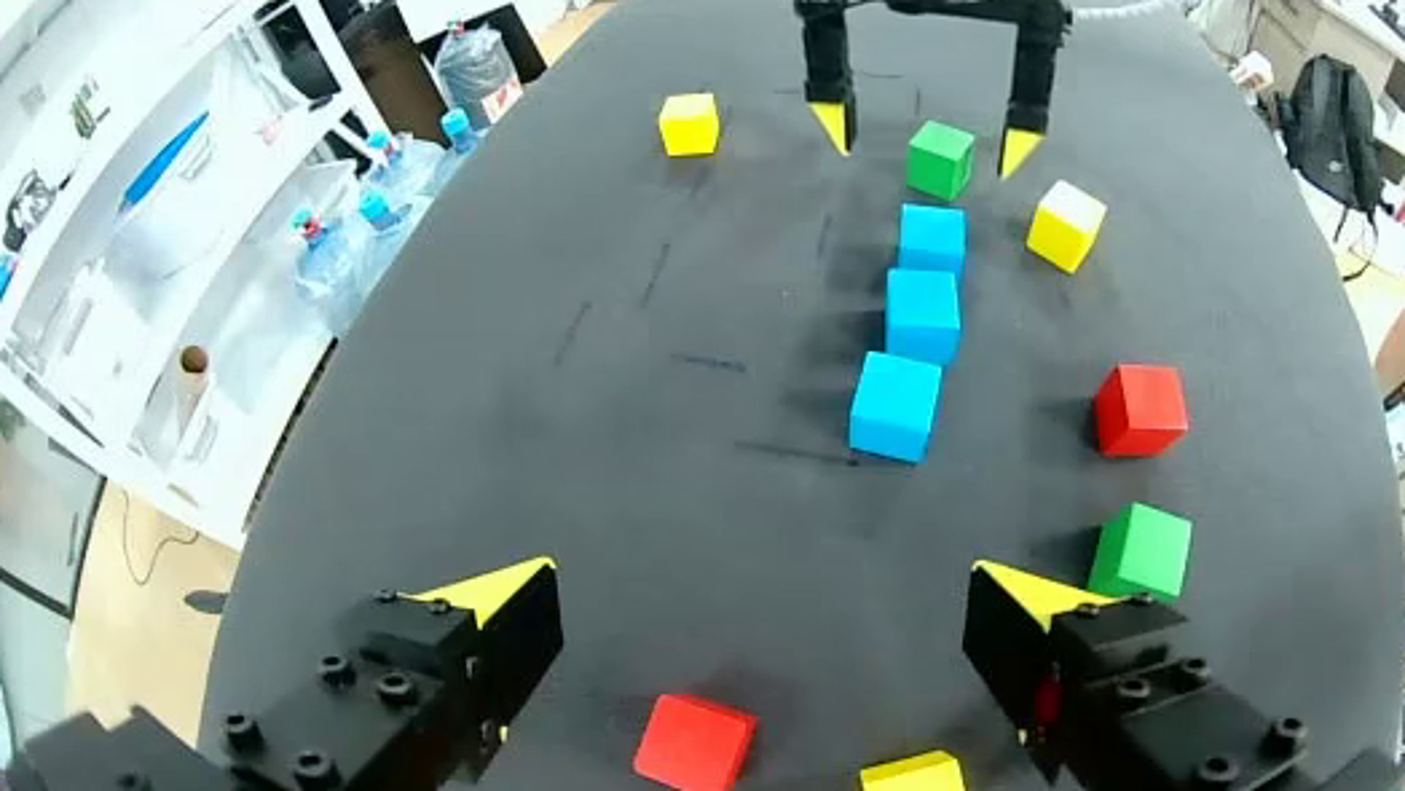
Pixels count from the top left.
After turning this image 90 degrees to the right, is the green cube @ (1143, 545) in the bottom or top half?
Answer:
bottom
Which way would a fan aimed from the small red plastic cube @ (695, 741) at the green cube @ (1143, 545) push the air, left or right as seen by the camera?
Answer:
right
